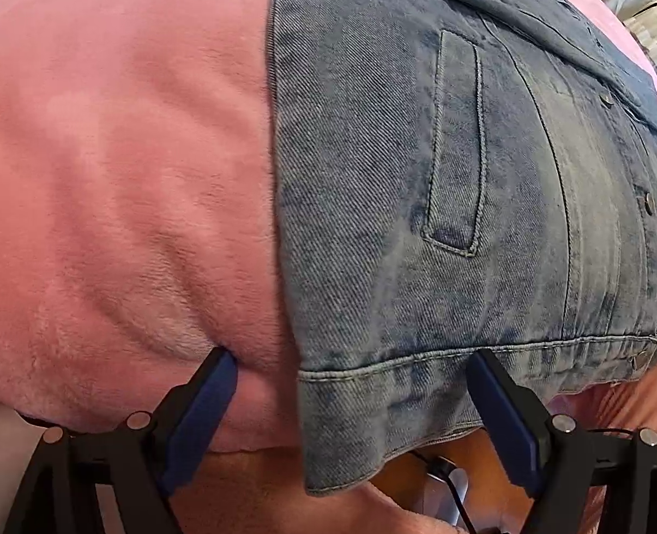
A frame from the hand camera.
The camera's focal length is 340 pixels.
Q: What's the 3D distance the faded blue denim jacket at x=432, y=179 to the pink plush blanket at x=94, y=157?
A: 121 millimetres or so.
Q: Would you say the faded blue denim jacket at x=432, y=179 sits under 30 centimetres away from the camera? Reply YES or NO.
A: YES.
